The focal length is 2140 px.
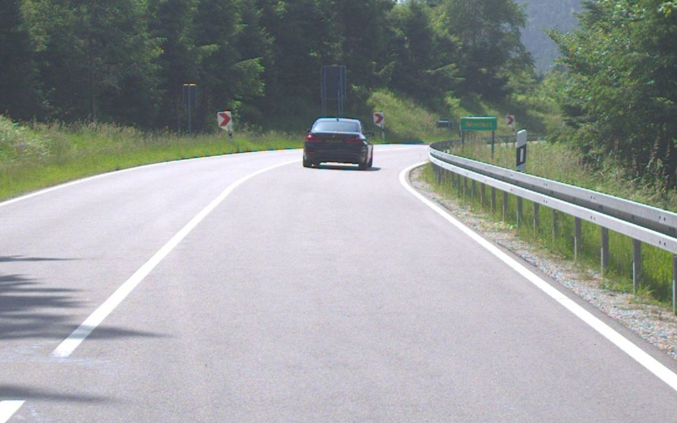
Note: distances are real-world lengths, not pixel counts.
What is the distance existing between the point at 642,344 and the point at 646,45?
3272 centimetres

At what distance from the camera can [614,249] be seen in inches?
852

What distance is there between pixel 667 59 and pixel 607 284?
28682mm

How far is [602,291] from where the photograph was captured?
1821cm

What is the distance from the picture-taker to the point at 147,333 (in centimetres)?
1413

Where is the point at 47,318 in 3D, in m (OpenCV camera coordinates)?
(-2.06, 0.75, 15.13)

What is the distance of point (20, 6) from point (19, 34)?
957 mm

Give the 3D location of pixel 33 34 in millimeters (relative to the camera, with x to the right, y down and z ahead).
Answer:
(-10383, -5994, 72625)

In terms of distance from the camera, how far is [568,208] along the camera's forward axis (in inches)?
938

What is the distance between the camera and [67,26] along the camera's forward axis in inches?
3074

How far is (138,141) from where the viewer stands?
60.1 m

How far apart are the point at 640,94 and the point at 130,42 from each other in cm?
3502

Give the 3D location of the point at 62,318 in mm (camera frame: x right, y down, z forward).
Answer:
(-1954, 752, 15141)

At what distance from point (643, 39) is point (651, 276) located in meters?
32.1

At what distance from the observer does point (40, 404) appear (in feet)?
35.5

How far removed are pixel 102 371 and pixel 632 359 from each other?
128 inches

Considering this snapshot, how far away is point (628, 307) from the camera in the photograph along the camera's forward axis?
16752mm

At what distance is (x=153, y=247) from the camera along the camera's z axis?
22.4m
